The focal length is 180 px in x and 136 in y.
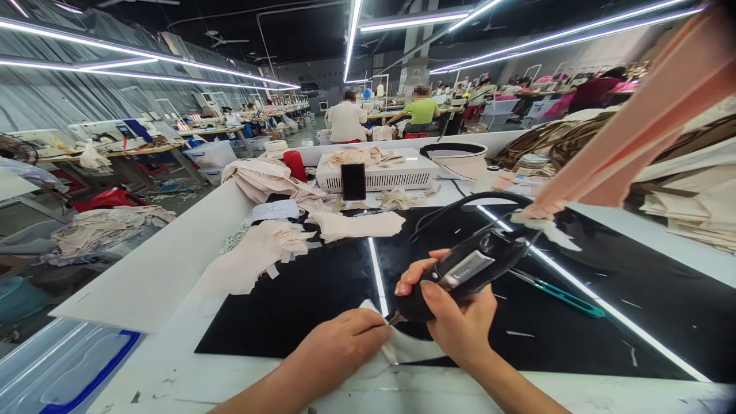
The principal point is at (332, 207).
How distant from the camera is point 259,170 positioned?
54.8 cm

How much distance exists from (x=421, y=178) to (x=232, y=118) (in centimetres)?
349.6

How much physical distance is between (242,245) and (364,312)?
1.014 feet

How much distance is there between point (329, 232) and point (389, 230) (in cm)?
14.8

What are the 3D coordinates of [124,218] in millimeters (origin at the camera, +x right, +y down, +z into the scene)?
(-1397, 101, 1195)

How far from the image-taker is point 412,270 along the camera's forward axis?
0.19 meters

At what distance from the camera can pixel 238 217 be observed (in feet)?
1.78

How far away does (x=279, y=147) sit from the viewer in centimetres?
72.8

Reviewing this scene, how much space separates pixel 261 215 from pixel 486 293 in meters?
0.49

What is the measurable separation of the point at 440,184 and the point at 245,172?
630mm

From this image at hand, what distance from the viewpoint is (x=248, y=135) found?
325.6cm

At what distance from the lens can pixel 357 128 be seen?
250.6 cm

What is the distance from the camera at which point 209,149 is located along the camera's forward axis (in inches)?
83.27

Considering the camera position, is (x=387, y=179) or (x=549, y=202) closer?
(x=549, y=202)

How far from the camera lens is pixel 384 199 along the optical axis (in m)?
0.56

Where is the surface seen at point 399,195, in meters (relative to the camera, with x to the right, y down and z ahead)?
(0.210, -0.047, 0.562)

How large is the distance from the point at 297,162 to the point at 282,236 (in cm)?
41.2

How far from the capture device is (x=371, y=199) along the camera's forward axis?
1.946 feet

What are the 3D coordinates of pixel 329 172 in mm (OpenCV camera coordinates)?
(-12, -155, 600)
